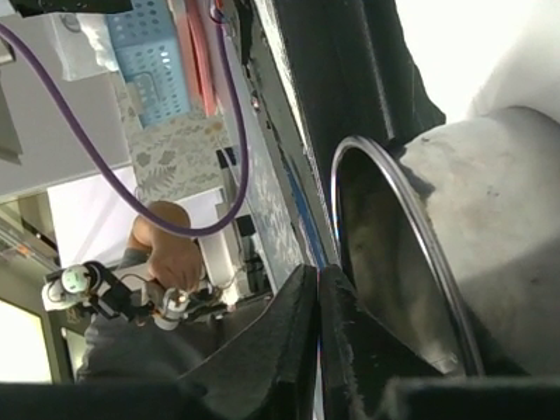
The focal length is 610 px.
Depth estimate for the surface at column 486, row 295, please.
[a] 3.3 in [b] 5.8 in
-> [a]
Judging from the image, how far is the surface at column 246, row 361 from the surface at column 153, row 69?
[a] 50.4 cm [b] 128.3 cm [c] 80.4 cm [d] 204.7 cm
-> [c]
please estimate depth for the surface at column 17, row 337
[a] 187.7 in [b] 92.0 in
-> [a]
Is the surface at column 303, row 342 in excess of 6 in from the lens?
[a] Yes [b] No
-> [b]
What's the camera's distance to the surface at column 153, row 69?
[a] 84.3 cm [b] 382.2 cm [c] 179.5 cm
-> [a]
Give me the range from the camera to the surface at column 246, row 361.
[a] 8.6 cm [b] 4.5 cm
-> [a]
